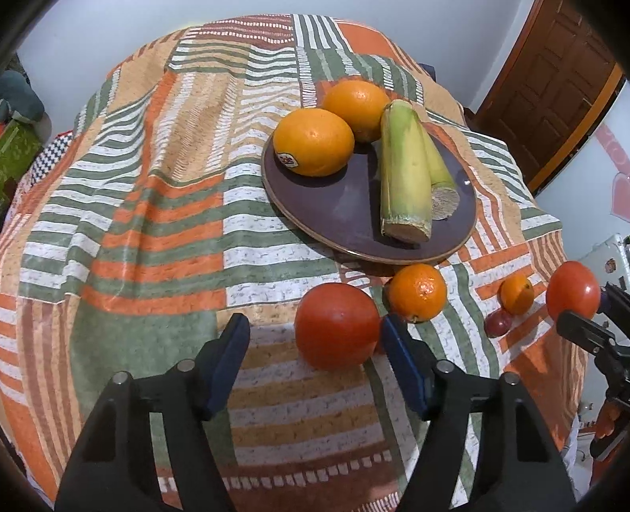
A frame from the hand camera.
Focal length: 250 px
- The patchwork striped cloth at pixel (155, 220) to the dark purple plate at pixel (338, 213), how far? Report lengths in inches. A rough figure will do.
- 6 inches.
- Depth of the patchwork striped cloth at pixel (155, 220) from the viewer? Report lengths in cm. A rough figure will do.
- 16 centimeters.
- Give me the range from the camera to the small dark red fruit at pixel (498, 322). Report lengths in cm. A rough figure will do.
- 14 centimeters.
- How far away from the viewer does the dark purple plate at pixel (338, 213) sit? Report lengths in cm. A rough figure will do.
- 17 centimeters.
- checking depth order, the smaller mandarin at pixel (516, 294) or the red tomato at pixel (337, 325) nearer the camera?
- The red tomato.
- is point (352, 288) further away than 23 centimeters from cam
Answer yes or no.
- No.
